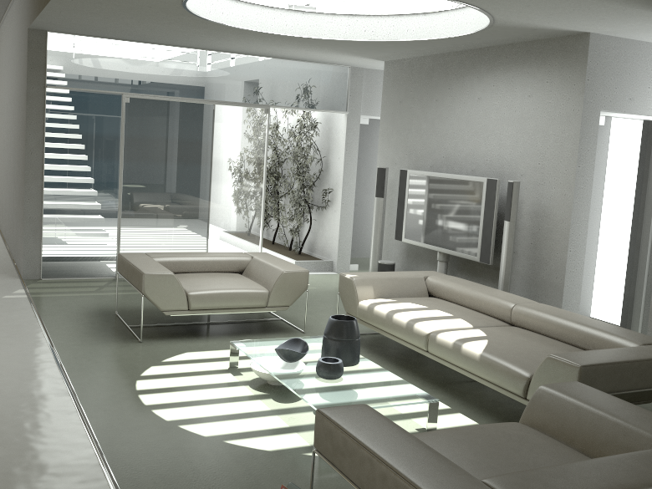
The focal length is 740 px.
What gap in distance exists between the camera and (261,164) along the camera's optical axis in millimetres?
9076

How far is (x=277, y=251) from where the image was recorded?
10671 mm

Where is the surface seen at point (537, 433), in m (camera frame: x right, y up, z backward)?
(0.96, -0.86, -3.45)

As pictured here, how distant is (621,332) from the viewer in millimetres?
4889

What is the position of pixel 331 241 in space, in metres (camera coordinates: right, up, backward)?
(0.07, 0.05, -9.95)

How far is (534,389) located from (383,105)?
5.09 metres

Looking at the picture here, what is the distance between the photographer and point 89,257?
834cm

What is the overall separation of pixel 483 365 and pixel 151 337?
2.80 meters

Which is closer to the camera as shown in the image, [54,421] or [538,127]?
[54,421]

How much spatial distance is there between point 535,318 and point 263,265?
2510 millimetres

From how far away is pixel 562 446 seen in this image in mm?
3310

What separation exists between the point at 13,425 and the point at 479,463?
8.57 feet

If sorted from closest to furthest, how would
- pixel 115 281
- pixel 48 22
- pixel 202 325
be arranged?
1. pixel 202 325
2. pixel 48 22
3. pixel 115 281

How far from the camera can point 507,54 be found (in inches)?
269

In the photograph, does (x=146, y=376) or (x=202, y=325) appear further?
(x=202, y=325)

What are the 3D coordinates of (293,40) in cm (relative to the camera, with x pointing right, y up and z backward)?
(-33, 206, -743)

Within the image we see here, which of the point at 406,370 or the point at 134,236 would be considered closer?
the point at 406,370

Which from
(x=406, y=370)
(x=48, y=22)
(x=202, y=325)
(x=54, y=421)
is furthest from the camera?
(x=48, y=22)

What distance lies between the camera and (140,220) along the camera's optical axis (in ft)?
27.9

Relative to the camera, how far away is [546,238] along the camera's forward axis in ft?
21.1

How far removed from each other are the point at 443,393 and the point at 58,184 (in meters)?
5.01

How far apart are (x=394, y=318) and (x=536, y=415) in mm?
2184

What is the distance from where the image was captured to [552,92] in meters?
6.35
